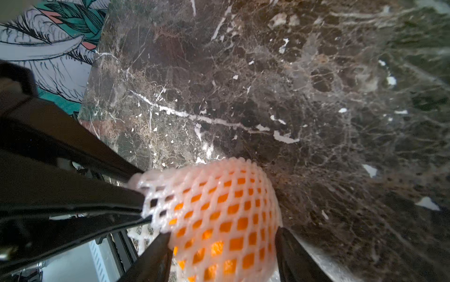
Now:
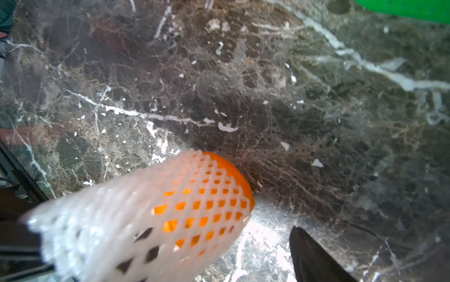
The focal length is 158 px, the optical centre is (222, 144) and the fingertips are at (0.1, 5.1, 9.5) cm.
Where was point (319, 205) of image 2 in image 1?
[427, 268]
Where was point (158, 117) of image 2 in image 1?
[206, 120]
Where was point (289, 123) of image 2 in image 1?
[379, 140]
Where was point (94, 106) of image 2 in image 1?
[150, 106]
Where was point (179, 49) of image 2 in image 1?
[236, 49]
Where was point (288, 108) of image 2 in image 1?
[378, 119]
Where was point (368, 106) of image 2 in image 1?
out of view
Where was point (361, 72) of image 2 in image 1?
out of view
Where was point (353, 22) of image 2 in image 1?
out of view
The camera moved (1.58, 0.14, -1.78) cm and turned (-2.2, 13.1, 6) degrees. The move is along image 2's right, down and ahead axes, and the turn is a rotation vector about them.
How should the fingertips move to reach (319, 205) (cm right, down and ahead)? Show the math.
In image 1: (427, 268)
Lens distortion: small
Corrected for the turn = (427, 268) rotated by (2.2, -13.1, -6) degrees = (356, 218)
Disparity in x = 356 - 319 = 37 px
Pixels from centre = 356 - 222 = 134 px
Depth = (focal length · move right - pixels from centre · move ahead) / disparity = (158 · 1.58 - 134 · (-1.78)) / 37 = (249.64 - (-238.52)) / 37 = 488.16 / 37 = 13.2 cm
Right of the camera ≈ 8.1 cm
Down from the camera ≈ 4.7 cm
From the fingertips = (right, down, depth) - fingertips = (8.1, 4.7, 13.2) - (0.1, 5.1, 9.5) = (8.0, -0.4, 3.7) cm
Between the fingers? no
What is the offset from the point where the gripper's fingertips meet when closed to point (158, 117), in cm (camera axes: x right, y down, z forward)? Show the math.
In image 1: (206, 120)
Lens distortion: small
Corrected for the turn = (206, 120) rotated by (2.2, -13.1, -6) degrees = (165, 116)
Disparity in x = 165 - 158 = 7 px, too small to triangulate
Estimated depth ≈ 19.2 cm
Right of the camera ≈ -7.9 cm
Down from the camera ≈ -3.1 cm
From the fingertips = (right, down, depth) - fingertips = (-7.9, -3.1, 19.2) - (0.1, 5.1, 9.5) = (-8.0, -8.2, 9.7) cm
Between the fingers? no
